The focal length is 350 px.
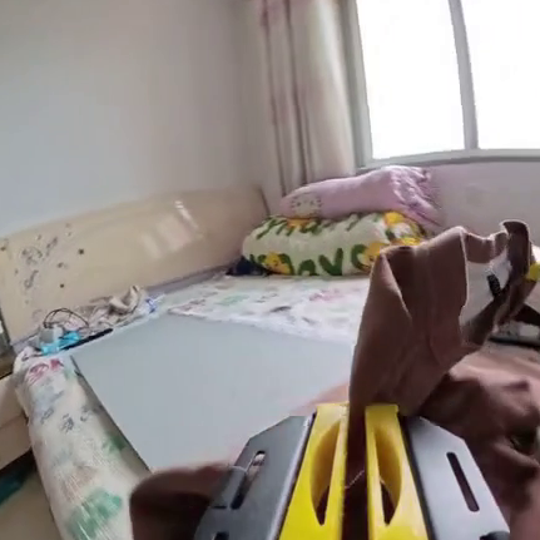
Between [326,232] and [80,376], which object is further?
[326,232]

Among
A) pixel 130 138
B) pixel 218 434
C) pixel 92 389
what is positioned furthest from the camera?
pixel 130 138

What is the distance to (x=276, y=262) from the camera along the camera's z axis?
7.565 ft

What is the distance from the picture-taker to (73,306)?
7.488 feet

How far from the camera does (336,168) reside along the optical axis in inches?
105.90

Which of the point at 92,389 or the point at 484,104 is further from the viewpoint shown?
the point at 484,104

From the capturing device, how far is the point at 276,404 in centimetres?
61.8

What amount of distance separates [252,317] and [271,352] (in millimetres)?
486

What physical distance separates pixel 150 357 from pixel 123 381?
0.545 feet

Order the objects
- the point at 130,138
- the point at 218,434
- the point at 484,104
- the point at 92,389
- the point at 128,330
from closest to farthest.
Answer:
the point at 218,434 < the point at 92,389 < the point at 128,330 < the point at 484,104 < the point at 130,138

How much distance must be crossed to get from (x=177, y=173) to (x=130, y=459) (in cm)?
266.3

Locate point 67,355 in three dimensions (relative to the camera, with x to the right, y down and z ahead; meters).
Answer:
(-0.983, 0.323, 1.548)

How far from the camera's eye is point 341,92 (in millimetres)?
2633

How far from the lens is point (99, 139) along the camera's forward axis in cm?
253.6

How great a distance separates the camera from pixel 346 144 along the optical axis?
2665mm

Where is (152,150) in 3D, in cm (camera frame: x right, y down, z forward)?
(-93.8, -97.6, 279.3)

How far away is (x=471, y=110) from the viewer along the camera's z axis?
2150 mm

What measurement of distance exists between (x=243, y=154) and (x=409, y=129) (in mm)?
1457

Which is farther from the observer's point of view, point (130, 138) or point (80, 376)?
point (130, 138)

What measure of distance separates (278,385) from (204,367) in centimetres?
27.1

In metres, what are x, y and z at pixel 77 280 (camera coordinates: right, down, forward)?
(-1.328, -0.019, 2.334)

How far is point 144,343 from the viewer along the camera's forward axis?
4.281ft

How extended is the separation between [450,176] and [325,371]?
1.99 metres
